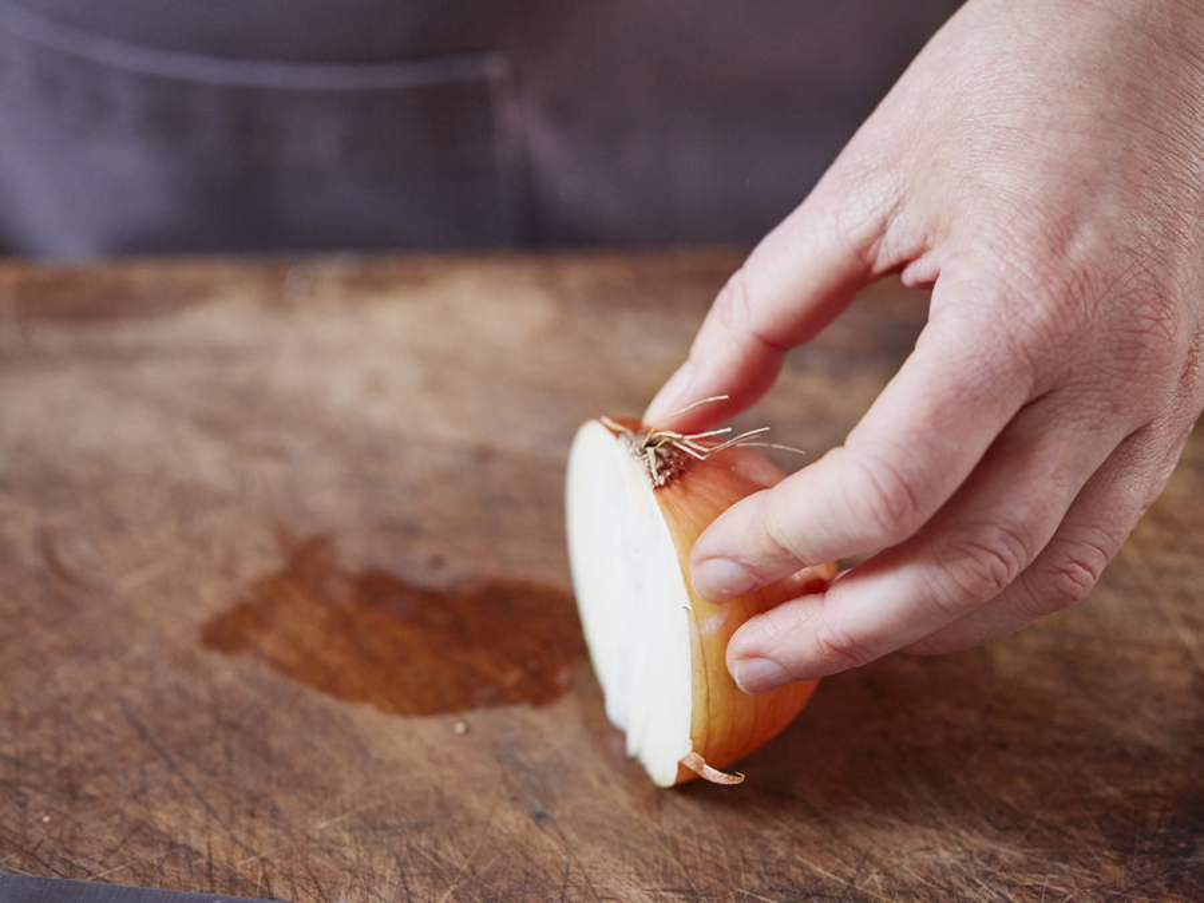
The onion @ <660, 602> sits 9.8 inches from the camera.
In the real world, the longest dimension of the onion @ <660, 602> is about 3.1 inches.
